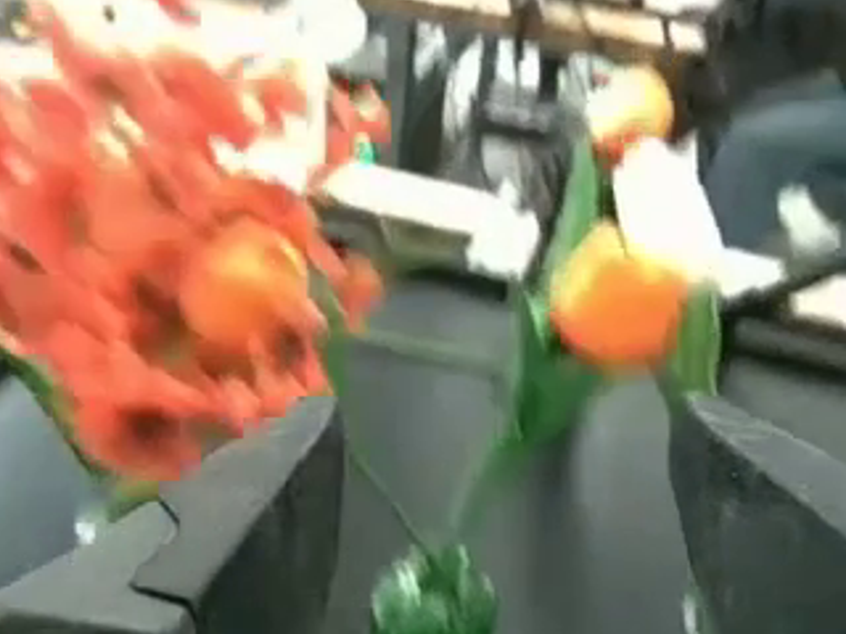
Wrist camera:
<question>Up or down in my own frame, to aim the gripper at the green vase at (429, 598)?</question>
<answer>Shift down.</answer>
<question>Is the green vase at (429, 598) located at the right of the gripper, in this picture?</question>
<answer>Nope</answer>
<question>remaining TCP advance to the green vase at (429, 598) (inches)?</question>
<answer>Roughly 10.4 inches ahead of the tips.</answer>
